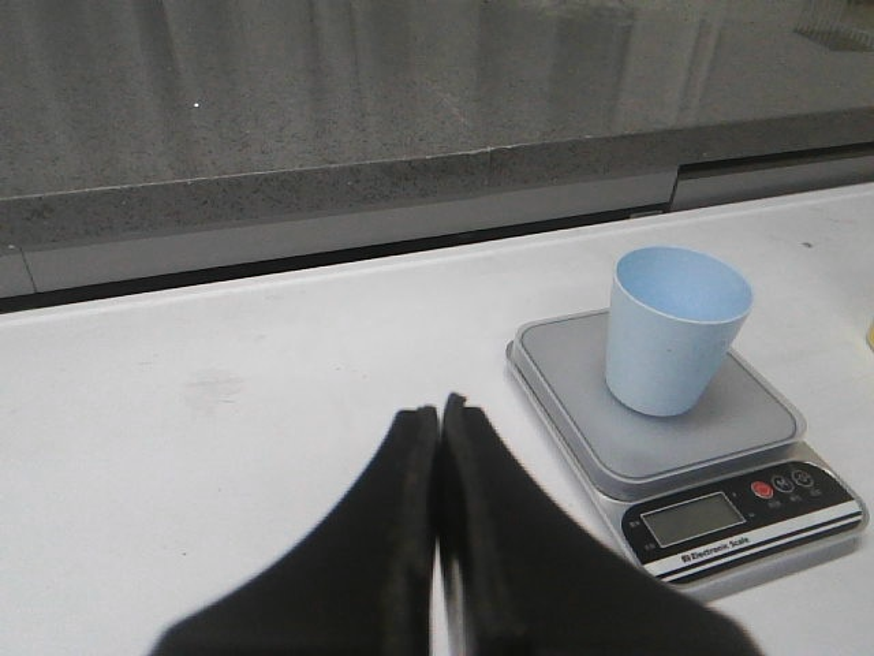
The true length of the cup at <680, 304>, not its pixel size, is 101 millimetres.
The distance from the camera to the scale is 383 millimetres.
